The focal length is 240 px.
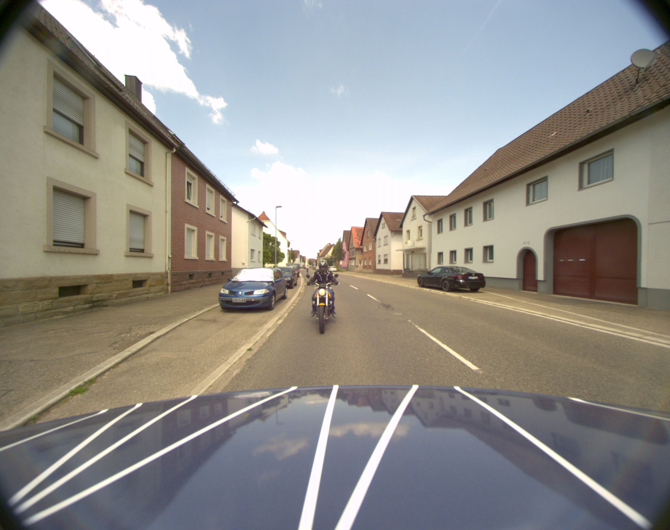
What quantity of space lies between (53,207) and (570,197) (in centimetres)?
1737

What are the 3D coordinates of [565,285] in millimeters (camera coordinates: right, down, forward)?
(9890, 751, 10165)

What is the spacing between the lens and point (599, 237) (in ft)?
29.1

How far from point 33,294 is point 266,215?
59.0 meters

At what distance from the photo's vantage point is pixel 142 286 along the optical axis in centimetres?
931

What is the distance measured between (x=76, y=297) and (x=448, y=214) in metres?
20.9

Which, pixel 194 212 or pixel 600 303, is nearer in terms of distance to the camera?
pixel 600 303

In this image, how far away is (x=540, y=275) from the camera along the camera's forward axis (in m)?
10.9

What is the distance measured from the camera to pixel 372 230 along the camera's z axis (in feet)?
139

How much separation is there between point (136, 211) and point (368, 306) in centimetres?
957

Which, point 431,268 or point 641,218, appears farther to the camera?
point 431,268

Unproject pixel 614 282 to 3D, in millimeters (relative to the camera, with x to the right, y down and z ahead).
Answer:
(9940, 525, 8416)

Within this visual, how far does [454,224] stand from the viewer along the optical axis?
1835cm

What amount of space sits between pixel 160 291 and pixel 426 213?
21.4m

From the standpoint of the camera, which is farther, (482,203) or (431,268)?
(431,268)

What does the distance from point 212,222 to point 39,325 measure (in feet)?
36.6

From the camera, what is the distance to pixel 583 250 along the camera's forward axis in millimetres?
9484

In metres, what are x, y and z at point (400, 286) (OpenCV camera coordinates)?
(4.71, 1.42, 17.28)

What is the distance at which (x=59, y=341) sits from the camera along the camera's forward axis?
4729mm

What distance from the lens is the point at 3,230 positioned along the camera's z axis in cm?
506

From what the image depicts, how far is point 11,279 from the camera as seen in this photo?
5194 mm

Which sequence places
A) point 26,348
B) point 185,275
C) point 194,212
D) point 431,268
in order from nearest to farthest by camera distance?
point 26,348
point 185,275
point 194,212
point 431,268

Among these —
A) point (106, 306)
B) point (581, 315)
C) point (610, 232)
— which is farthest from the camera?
point (610, 232)
